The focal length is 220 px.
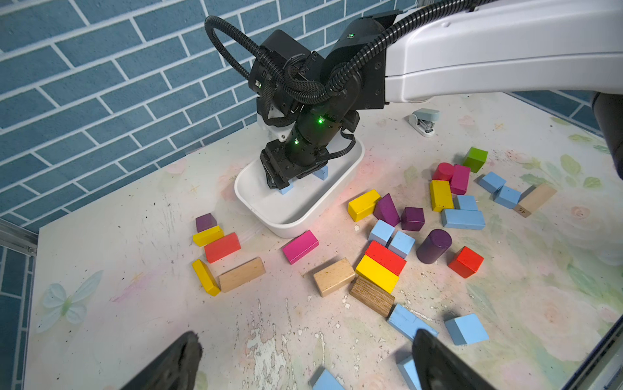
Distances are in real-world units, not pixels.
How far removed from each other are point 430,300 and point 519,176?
313 millimetres

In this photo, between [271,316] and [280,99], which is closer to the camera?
[280,99]

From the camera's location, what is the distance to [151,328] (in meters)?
0.343

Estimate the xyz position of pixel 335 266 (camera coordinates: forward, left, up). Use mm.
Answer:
(337, -48, -83)

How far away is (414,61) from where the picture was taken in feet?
0.576

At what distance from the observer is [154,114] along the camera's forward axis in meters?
0.473

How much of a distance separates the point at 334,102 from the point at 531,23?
0.446 feet

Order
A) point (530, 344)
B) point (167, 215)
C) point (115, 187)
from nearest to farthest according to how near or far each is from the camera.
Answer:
point (530, 344) < point (167, 215) < point (115, 187)

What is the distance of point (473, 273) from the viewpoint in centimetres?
31.9

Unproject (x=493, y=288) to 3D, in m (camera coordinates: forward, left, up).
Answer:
(0.327, -0.285, -0.111)

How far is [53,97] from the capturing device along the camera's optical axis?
372 mm

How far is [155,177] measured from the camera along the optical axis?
523 millimetres

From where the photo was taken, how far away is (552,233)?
363mm

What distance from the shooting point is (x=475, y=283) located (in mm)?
333

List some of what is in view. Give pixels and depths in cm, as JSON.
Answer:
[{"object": "stapler", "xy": [422, 121], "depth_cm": 49.4}]

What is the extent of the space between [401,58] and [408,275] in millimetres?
287

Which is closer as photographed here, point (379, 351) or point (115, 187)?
point (379, 351)

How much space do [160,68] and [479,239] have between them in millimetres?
660
